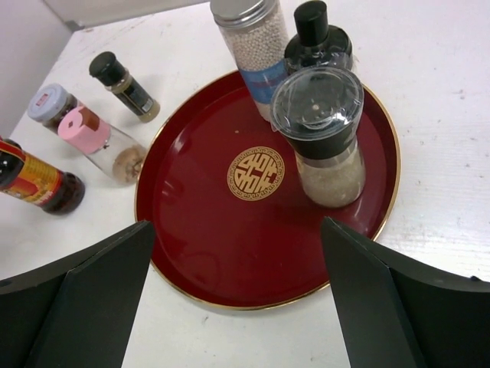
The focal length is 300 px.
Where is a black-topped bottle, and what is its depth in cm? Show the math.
Location: (320, 44)
Opposite edges: (292, 38), (346, 34)
Size in the image = sqrt((346 - 292)^2 + (38 - 34)^2) = 54 px
Actual size ≈ 4.4 cm
Depth = focal length * actual size / size in the image = 300 * 4.4 / 54 = 24.4 cm
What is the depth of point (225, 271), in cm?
31.3
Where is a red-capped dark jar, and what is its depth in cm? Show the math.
Location: (29, 179)
Opposite edges: (25, 201), (44, 162)
Size in the image = sqrt((44 - 25)^2 + (201 - 162)^2) = 43 px
Actual size ≈ 5.5 cm
Depth = focal length * actual size / size in the image = 300 * 5.5 / 43 = 38.4 cm
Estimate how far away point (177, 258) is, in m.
0.339
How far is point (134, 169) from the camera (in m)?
0.406
